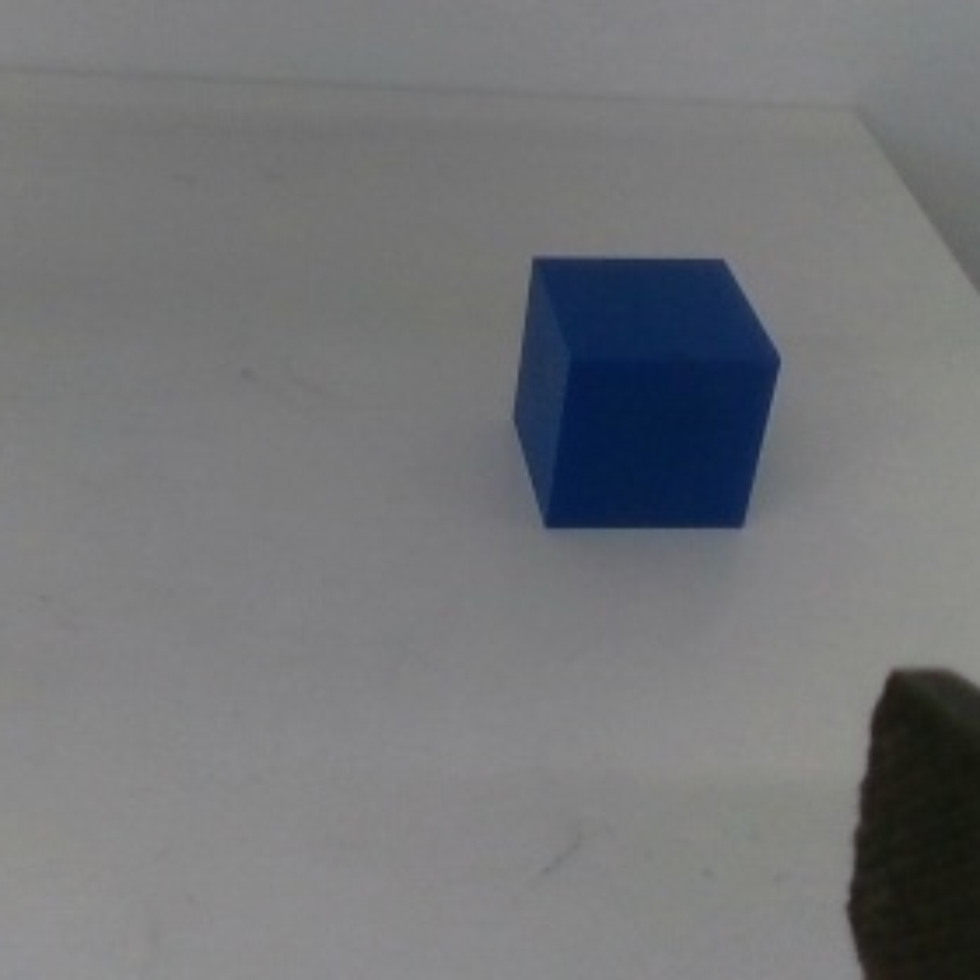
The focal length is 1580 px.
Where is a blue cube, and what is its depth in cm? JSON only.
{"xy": [649, 355], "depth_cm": 37.9}
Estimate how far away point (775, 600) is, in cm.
39.2
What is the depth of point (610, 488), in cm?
40.2
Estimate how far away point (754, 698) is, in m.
0.36
